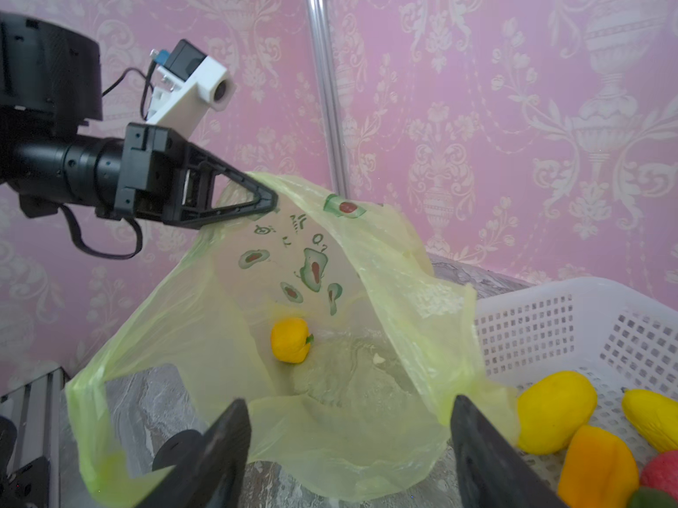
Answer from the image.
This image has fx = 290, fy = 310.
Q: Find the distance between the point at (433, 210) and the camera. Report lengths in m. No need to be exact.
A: 0.71
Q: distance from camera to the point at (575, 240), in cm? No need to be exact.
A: 50
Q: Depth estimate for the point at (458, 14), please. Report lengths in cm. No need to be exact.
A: 51
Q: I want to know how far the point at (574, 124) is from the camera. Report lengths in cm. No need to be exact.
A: 45
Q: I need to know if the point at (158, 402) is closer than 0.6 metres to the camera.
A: yes
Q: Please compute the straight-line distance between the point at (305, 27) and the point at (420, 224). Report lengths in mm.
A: 546
